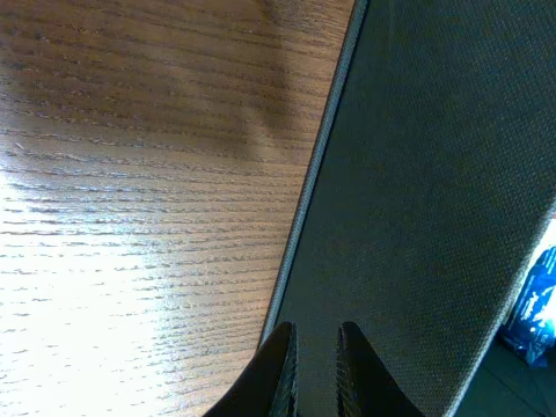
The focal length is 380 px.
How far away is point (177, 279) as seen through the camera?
0.438 feet

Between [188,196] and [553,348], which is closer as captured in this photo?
[188,196]

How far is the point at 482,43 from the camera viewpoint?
0.246 ft

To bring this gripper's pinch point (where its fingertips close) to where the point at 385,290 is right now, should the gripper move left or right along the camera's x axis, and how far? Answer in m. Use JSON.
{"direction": "right", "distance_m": 0.020}

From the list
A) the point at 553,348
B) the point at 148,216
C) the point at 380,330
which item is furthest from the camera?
the point at 553,348

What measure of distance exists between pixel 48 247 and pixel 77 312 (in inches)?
0.96

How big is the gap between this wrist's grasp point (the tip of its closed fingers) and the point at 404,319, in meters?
0.024

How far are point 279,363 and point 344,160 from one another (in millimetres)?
65

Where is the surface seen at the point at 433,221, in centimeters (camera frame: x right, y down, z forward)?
(3.7, 0.3, 8.6)

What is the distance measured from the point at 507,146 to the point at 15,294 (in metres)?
0.131

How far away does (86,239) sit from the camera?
0.376 feet

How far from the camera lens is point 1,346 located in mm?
117

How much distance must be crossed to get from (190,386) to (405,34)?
15.0 centimetres

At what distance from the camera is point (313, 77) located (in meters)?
0.125

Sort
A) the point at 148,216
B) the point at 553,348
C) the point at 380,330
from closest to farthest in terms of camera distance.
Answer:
the point at 380,330 < the point at 148,216 < the point at 553,348

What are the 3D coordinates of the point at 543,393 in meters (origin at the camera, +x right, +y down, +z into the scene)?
(0.142, 0.099, 0.186)

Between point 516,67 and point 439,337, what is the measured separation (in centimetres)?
6.0

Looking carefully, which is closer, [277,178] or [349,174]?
[349,174]

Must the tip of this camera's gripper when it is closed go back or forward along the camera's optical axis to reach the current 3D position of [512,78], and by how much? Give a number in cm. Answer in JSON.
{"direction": "back", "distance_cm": 2.6}

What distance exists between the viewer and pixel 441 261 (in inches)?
3.30

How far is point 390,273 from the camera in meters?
0.097

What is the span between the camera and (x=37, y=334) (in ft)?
0.394

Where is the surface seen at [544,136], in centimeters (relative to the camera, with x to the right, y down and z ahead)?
(4.9, -1.3, 6.4)

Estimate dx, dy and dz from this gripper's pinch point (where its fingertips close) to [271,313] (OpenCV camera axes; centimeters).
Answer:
(-1.1, 0.8, 5.7)

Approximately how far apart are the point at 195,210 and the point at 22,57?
58 mm

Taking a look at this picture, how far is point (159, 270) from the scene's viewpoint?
0.423 feet

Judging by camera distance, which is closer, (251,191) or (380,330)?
(380,330)
